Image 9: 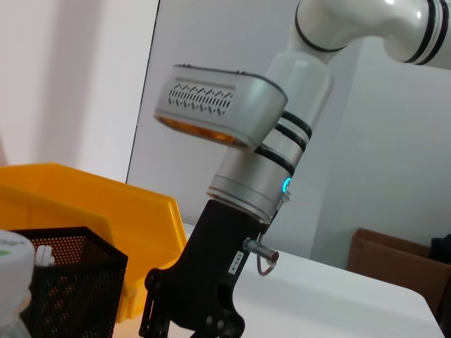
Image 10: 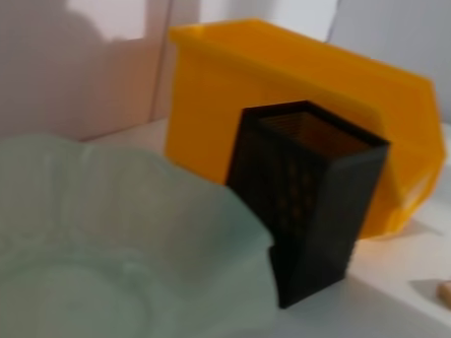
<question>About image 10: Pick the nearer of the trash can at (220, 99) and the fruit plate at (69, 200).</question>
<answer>The fruit plate</answer>
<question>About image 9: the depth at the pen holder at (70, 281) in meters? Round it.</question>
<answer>0.3 m</answer>
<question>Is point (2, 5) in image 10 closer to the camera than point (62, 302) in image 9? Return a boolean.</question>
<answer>False</answer>
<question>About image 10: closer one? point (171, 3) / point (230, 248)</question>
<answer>Point (230, 248)</answer>
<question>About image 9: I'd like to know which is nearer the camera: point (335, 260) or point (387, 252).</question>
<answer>Point (387, 252)</answer>
